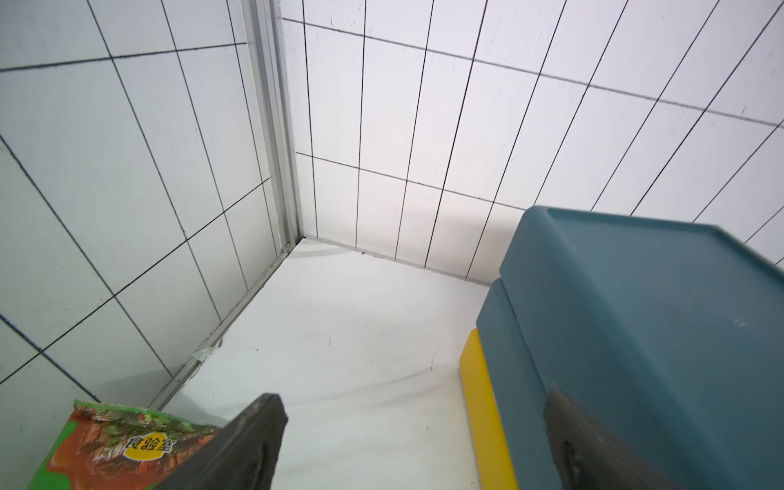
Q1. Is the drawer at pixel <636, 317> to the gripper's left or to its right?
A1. Right.

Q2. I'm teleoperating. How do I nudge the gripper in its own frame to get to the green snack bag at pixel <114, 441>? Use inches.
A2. 9 in left, then 5 in down, then 2 in forward.

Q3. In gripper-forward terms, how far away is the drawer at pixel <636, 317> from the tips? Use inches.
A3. Roughly 2 in.

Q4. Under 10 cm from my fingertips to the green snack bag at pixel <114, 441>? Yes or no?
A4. No.

